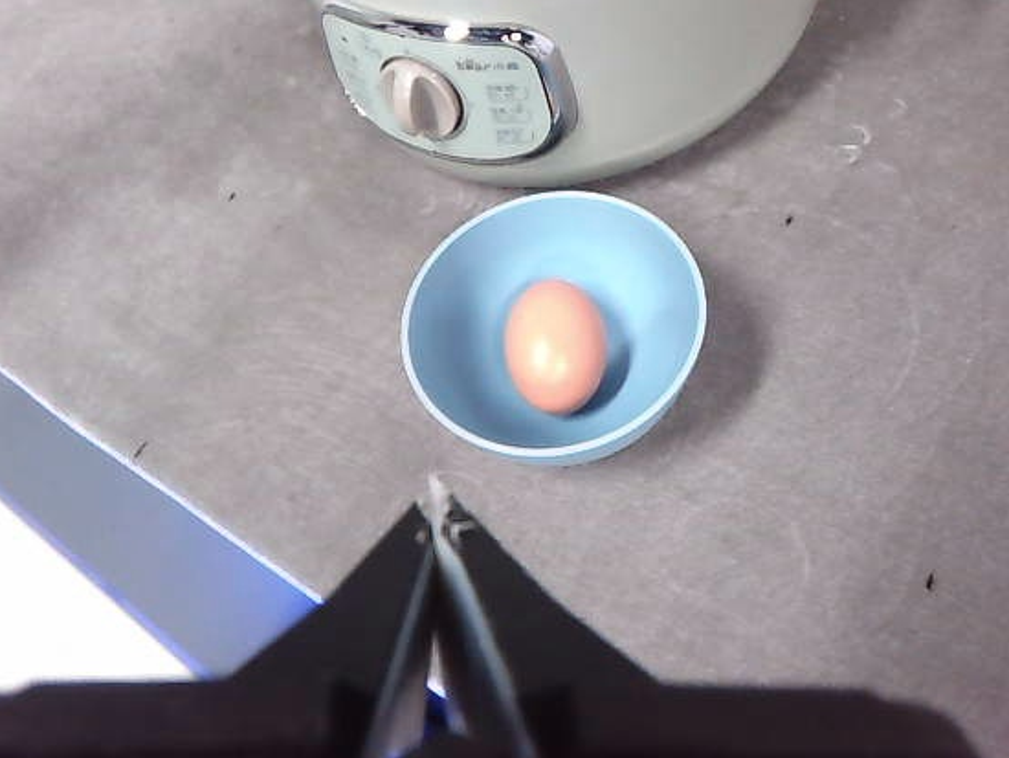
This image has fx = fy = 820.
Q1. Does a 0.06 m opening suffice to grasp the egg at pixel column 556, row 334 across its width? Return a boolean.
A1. True

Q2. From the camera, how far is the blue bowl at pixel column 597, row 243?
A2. 0.360 m

